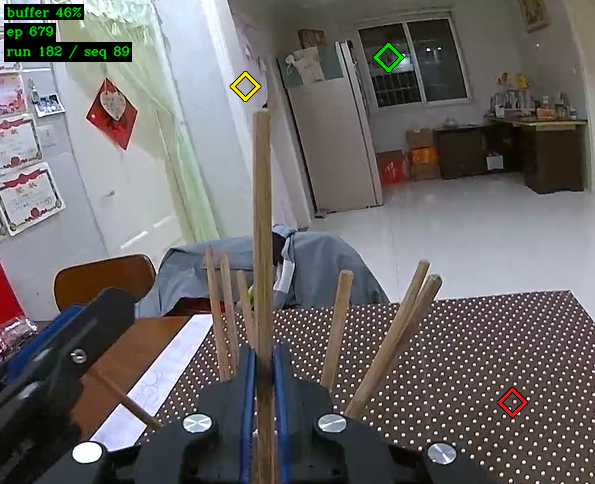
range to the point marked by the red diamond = 0.3 meters
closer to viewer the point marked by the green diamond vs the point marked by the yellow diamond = The point marked by the yellow diamond
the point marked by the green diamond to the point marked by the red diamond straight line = 4.7 meters
